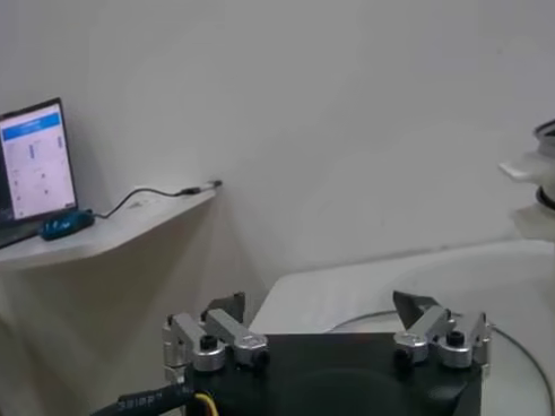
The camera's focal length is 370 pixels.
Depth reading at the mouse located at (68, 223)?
0.562 meters
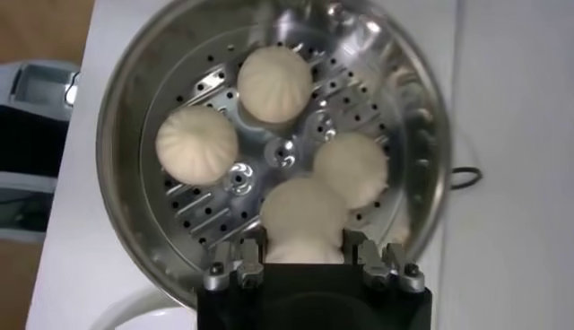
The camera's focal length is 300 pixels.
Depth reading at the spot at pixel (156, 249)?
0.266 meters
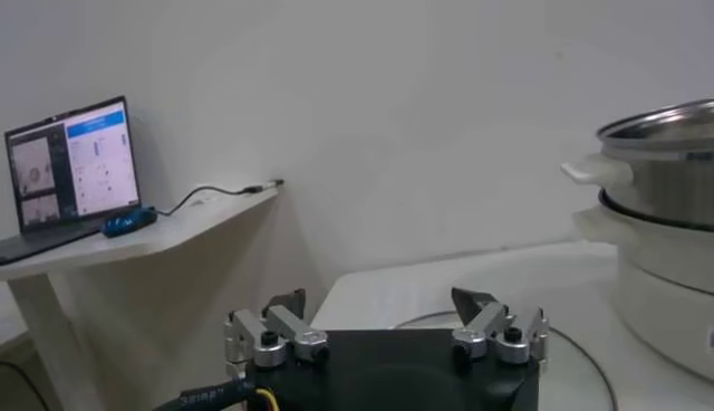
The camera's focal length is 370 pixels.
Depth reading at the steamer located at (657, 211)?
0.308 meters
